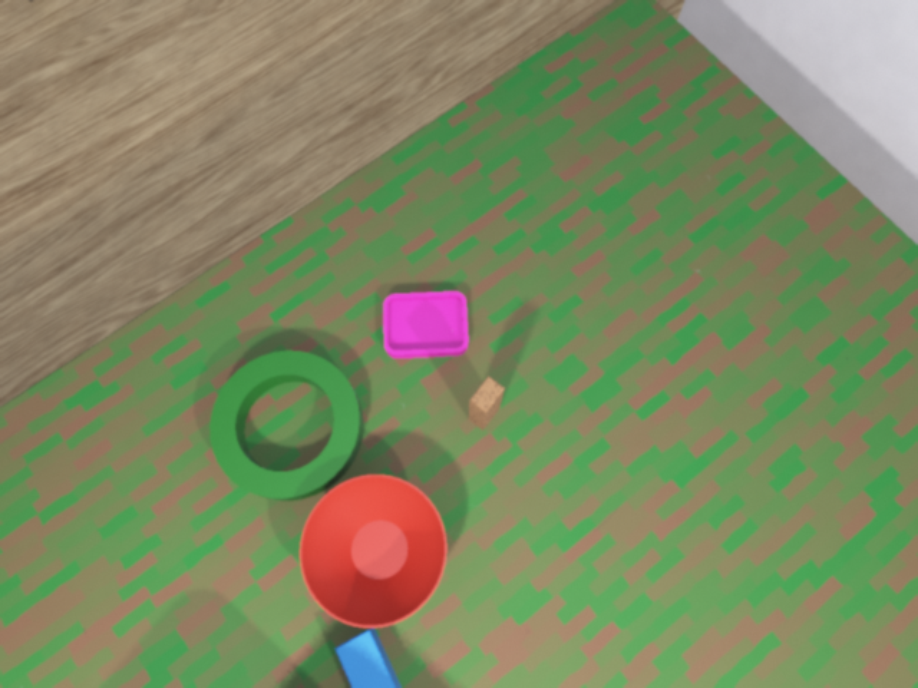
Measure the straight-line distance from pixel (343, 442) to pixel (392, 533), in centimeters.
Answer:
8 centimeters.
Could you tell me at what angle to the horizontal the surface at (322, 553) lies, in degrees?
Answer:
53°.
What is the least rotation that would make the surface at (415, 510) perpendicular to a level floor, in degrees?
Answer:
37°.
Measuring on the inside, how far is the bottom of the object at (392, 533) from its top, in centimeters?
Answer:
4 centimeters.
